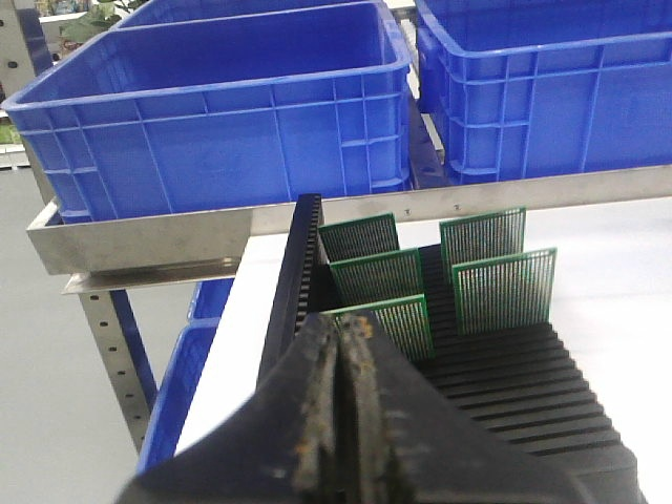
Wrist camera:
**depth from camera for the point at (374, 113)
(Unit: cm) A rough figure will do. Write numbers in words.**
Fifty-four centimetres.

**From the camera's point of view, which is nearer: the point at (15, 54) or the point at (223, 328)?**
The point at (223, 328).

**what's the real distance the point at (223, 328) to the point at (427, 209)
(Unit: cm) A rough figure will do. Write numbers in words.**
Twenty-seven centimetres.

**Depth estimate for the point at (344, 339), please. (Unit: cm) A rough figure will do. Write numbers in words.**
Eleven centimetres.

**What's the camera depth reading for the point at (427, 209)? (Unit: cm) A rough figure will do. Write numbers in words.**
Fifty-nine centimetres.

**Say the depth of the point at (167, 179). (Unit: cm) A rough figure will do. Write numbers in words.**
Fifty-eight centimetres.

